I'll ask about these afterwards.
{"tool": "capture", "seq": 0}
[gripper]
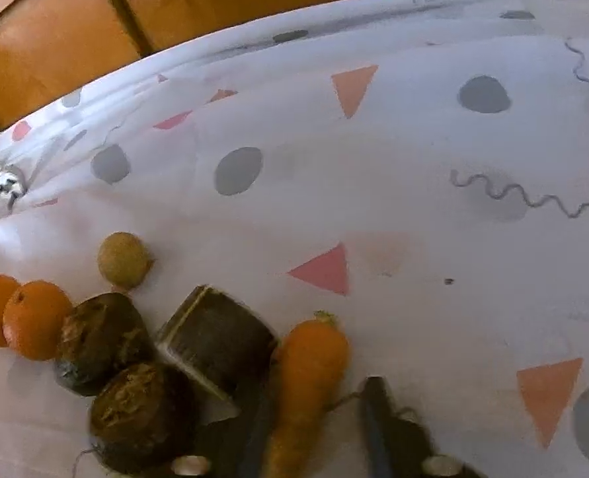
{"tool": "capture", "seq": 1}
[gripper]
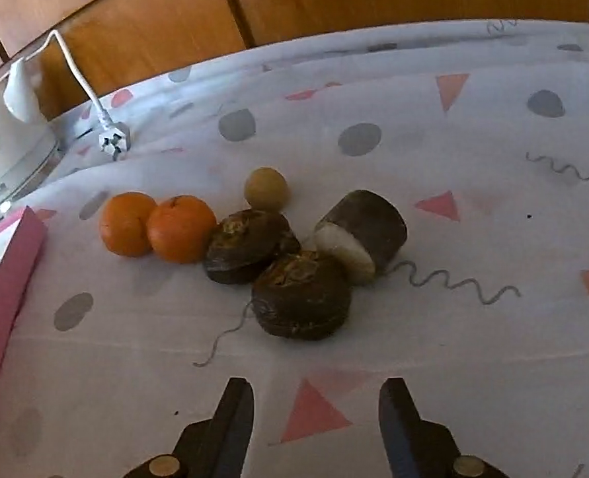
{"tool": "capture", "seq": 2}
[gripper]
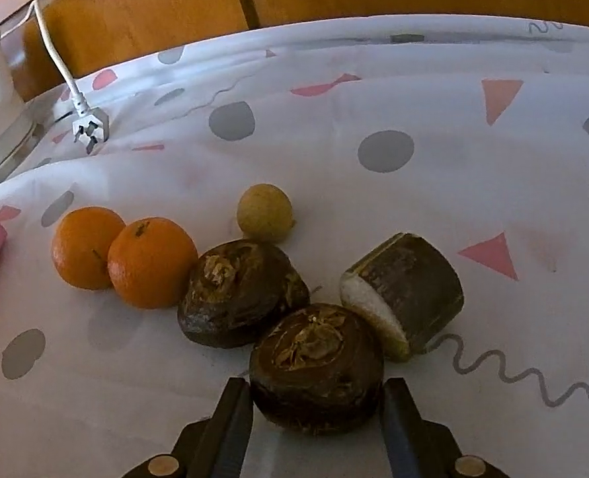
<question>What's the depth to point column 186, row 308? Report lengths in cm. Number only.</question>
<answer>14.2</answer>
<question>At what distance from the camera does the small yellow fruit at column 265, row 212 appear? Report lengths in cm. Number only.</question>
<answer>17.2</answer>
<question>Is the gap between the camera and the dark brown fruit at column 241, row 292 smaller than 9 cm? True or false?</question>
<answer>false</answer>
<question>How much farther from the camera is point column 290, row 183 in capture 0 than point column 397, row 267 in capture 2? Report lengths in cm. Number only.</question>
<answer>7.4</answer>
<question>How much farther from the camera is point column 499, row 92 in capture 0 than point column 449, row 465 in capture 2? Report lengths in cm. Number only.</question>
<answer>11.7</answer>
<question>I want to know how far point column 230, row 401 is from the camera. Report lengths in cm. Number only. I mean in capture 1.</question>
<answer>10.0</answer>
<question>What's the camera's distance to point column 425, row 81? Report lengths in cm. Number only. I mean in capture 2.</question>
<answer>21.0</answer>
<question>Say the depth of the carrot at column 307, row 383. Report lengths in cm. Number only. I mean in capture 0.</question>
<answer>11.3</answer>
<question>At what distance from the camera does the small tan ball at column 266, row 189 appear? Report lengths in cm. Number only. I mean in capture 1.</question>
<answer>22.8</answer>
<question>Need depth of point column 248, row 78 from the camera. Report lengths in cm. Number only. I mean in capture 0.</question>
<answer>28.4</answer>
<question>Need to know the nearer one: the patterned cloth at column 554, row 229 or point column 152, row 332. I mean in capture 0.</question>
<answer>patterned cloth at column 554, row 229</answer>
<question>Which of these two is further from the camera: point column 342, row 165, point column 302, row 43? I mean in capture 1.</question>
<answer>point column 302, row 43</answer>
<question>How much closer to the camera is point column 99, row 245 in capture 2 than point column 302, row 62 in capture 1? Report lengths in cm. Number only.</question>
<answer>20.8</answer>
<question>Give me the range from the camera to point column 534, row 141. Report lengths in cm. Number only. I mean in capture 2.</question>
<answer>18.9</answer>
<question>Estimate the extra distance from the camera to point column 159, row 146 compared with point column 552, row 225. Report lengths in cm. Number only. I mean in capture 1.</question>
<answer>16.2</answer>
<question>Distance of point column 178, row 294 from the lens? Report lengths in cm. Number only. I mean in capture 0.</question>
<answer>17.1</answer>
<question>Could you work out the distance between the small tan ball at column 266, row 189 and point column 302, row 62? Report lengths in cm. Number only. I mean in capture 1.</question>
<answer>20.8</answer>
